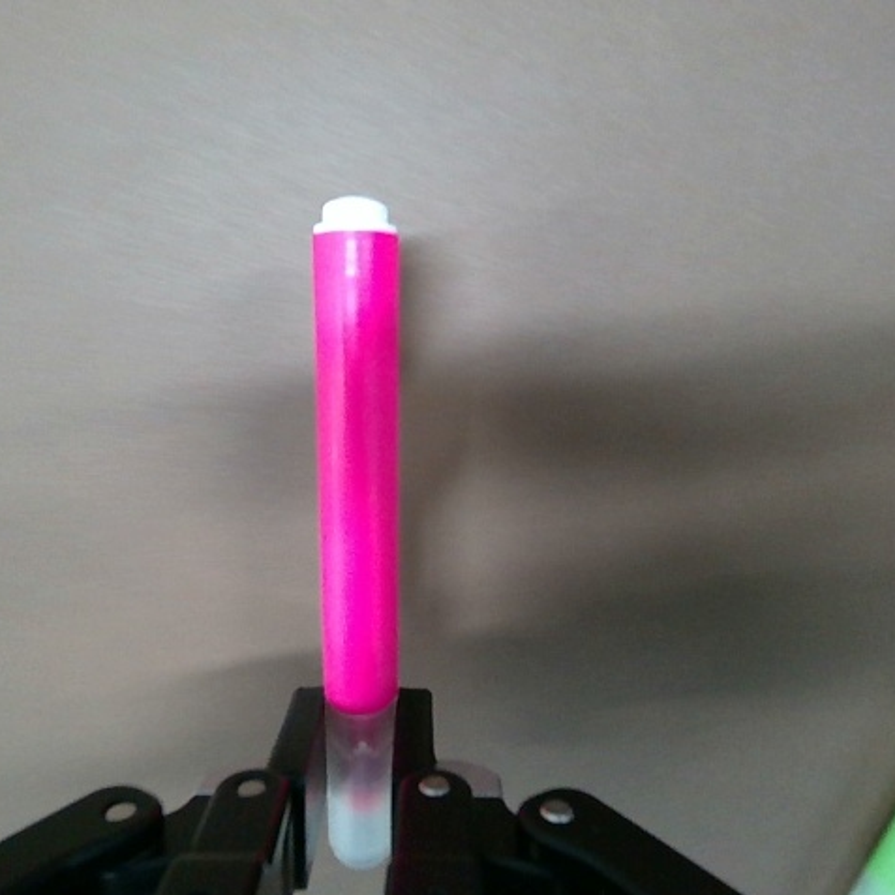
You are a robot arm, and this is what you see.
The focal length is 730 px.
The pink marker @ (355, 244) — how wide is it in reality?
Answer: 0.015 metres
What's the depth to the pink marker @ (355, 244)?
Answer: 0.126 metres
